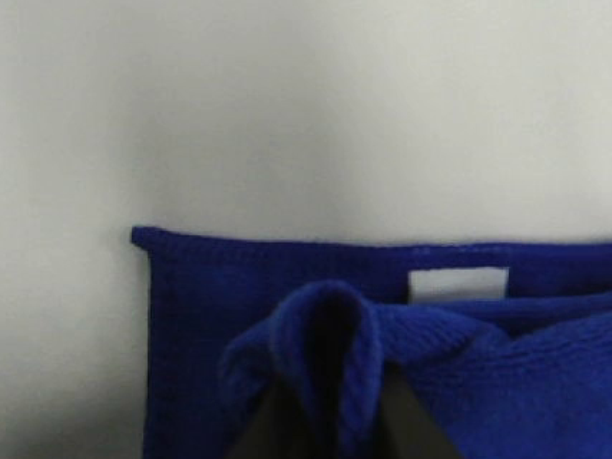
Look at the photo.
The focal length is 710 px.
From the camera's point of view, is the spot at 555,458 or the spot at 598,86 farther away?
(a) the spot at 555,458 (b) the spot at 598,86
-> (b) the spot at 598,86
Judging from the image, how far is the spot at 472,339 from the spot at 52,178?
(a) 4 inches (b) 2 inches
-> (a) 4 inches
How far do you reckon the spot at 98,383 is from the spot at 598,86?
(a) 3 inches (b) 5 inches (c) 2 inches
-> (b) 5 inches
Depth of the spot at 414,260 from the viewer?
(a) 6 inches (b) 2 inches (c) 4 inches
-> (a) 6 inches
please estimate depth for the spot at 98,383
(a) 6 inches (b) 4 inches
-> (a) 6 inches
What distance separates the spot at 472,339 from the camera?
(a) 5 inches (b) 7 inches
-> (a) 5 inches
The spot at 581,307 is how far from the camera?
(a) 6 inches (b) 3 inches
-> (a) 6 inches
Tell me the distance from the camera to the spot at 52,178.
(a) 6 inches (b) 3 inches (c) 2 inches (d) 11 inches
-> (a) 6 inches
